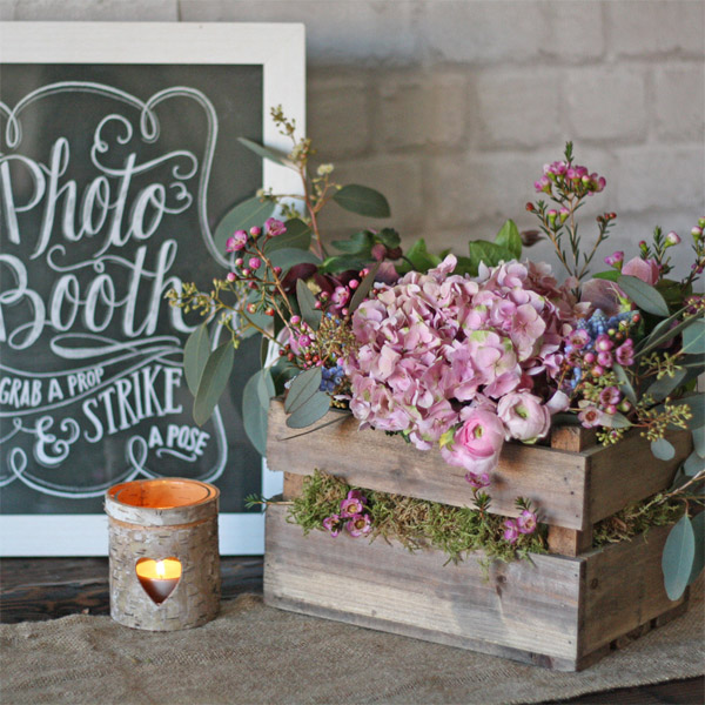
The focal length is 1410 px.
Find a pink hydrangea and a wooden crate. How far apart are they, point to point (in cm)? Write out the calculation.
Pink hydrangea: pixel (458, 354), depth ≈ 107.6 cm
Wooden crate: pixel (462, 595), depth ≈ 115.4 cm
Offset across the image ≈ 19.7 cm
Depth offset = 115.4 - 107.6 = 7.8 cm
Distance = √(offset across the image² + depth offset²) = √(19.7² + 7.8²) = 21.2 cm
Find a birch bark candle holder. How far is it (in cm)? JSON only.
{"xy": [163, 554], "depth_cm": 118.3}
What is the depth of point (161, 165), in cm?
138.3
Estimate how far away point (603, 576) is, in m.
1.121
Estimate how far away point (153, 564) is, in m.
1.211
